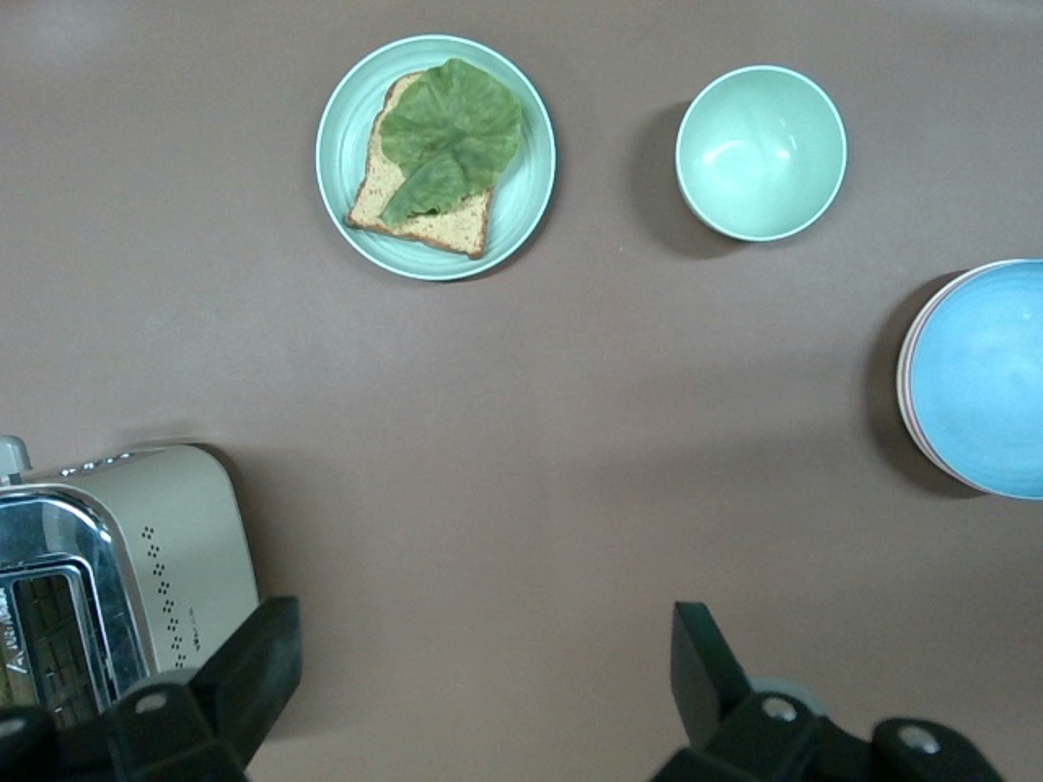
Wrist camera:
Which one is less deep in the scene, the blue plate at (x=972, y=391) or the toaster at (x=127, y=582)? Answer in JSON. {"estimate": "toaster"}
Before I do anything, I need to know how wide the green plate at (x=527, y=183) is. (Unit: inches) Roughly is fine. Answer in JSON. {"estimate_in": 8}
